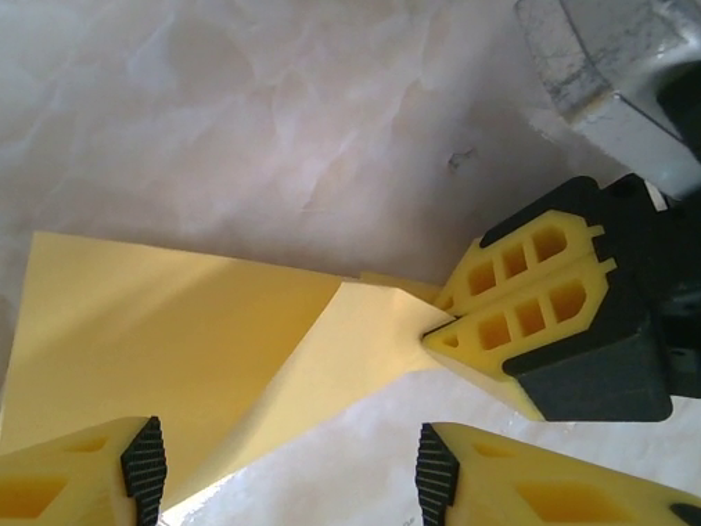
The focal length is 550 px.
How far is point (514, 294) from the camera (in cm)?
15.5
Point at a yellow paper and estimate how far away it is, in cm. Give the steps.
Pixel: (132, 330)
Edges: (14, 346), (261, 391)
Span in the image = sqrt((261 - 14)**2 + (391 - 346)**2) = 251 px
Real span ~ 7.2 cm
Depth = focal length * real span / span in the image = 550 * 7.2 / 251 = 15.8 cm
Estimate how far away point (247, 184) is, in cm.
16.6
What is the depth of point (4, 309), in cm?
15.0
